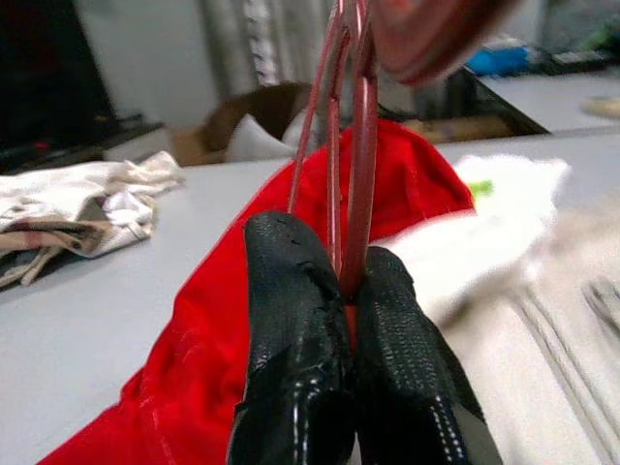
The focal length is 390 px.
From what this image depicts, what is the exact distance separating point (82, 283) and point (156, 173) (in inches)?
12.25

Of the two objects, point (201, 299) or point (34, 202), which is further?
point (34, 202)

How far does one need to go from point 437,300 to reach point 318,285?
5.11 inches

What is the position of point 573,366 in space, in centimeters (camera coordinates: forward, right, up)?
(17.2, 11.7, -6.1)

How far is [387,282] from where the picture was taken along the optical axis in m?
0.07

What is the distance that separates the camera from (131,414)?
0.21m

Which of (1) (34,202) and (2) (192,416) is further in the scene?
(1) (34,202)

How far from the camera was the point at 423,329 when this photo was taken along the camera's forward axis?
0.07 meters

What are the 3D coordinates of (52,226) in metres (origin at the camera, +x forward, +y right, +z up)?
(0.446, -0.288, 0.003)

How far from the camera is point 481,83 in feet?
3.91

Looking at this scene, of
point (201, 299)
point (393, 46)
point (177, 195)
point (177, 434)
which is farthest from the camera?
point (177, 195)

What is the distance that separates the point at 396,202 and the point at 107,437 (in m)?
0.20

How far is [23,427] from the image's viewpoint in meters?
0.26

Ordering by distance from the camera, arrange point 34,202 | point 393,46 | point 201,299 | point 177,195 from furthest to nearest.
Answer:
point 177,195
point 34,202
point 201,299
point 393,46

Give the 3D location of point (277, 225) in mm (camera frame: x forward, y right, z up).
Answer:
(81, -6, 1)

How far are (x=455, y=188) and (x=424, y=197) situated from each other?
0.02 metres

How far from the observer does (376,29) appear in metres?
0.07

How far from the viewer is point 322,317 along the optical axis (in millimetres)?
62

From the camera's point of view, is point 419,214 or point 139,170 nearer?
point 419,214

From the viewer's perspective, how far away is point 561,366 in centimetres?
17.4

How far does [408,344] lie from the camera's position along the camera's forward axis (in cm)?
6.1

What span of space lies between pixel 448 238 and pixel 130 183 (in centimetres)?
58.3
